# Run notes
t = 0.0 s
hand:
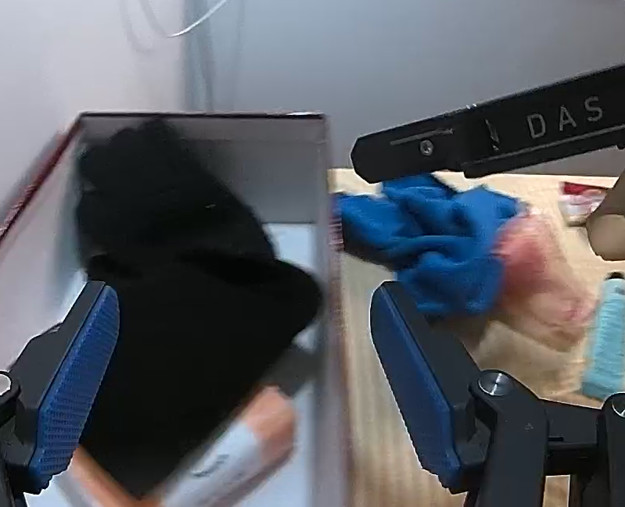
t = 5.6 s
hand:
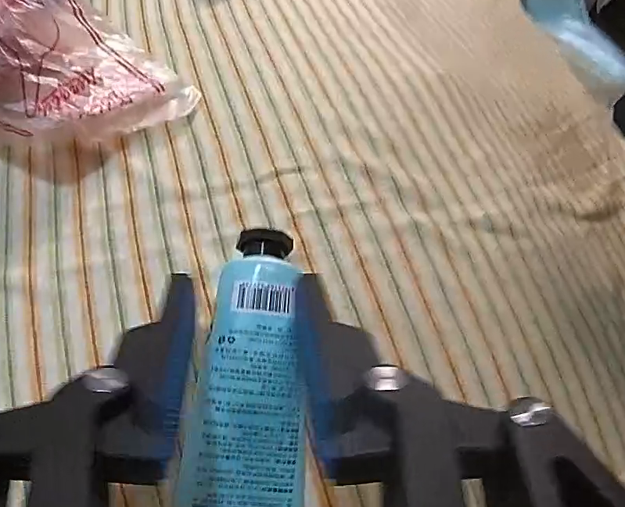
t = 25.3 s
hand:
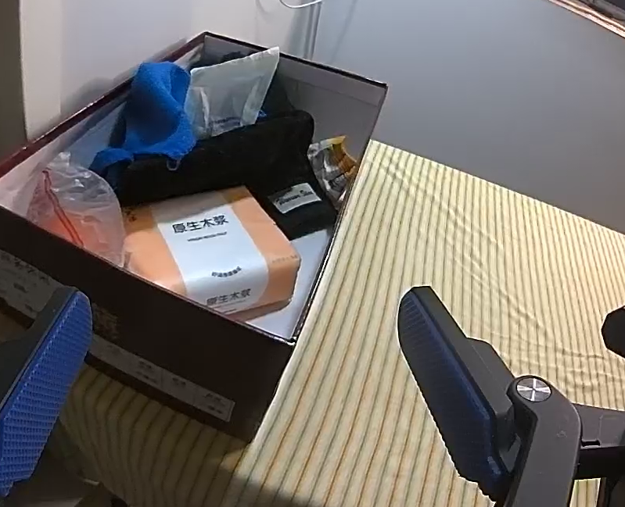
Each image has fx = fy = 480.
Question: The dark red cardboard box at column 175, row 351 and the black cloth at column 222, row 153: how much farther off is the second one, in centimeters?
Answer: Around 10.1 cm

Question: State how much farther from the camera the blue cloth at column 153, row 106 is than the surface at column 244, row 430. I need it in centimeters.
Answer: Around 4.0 cm

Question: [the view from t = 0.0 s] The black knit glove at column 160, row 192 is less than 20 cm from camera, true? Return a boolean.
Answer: False

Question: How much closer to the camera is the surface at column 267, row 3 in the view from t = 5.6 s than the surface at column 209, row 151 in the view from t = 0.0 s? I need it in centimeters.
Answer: 10.7 cm

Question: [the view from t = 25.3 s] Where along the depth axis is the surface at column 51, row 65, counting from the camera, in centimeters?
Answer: Around 24.0 cm

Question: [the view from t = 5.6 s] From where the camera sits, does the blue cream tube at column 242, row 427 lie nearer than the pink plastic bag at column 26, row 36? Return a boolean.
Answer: True

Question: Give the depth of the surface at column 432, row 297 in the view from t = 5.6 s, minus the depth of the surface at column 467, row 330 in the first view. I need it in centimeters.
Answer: -15.3 cm

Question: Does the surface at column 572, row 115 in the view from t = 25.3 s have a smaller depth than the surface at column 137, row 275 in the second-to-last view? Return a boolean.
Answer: False

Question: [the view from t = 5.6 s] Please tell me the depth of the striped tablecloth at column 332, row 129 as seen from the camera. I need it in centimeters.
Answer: Around 19.7 cm

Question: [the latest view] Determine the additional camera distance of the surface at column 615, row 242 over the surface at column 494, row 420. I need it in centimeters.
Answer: Around 41.5 cm

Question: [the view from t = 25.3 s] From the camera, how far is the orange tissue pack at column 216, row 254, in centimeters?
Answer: Around 28.2 cm

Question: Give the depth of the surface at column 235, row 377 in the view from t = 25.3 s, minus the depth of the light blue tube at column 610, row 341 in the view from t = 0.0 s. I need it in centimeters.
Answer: -9.2 cm

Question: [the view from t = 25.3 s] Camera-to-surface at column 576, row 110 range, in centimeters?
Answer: Around 73.8 cm

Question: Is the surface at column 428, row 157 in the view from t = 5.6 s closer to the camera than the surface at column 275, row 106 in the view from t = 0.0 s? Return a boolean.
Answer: True

